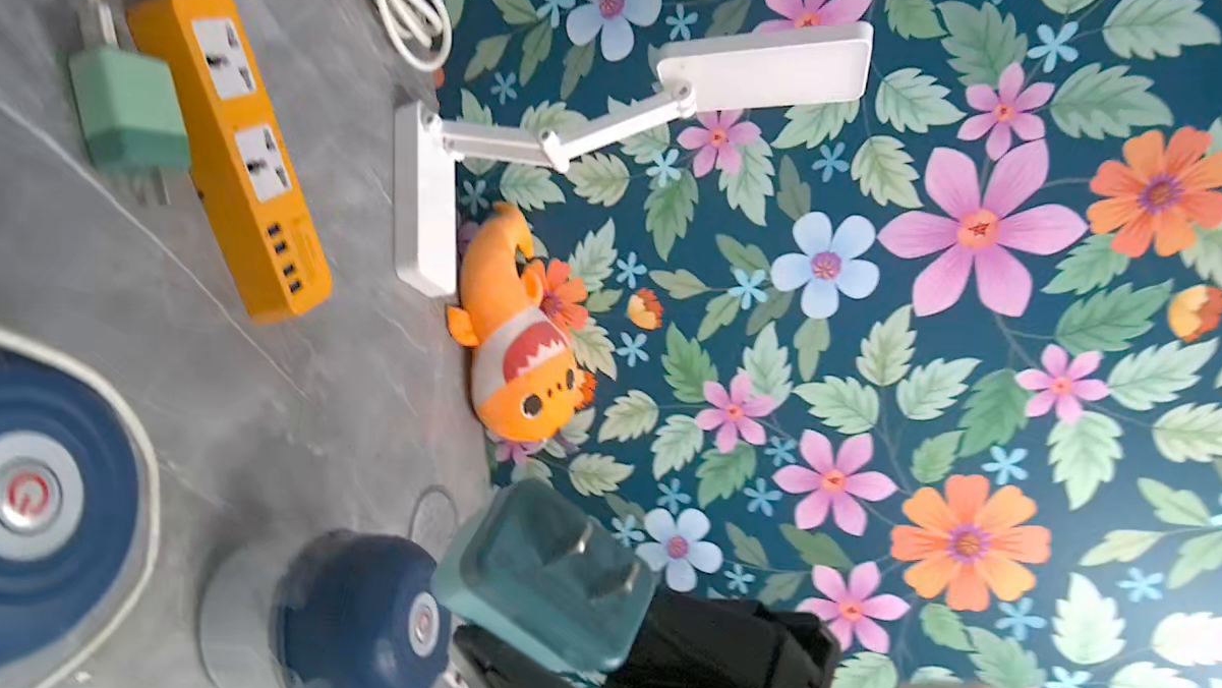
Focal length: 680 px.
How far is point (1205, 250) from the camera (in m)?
0.533
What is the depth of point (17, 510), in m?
0.171
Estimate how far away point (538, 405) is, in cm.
65.4
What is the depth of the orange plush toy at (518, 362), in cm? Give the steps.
Real span ~ 19.8 cm
Edges: (476, 235), (544, 439)
Span in pixels = sqrt((544 - 476)**2 + (439 - 235)**2) = 215 px
Depth = focal length * real span / span in pixels = 680 * 19.8 / 215 = 62.6 cm
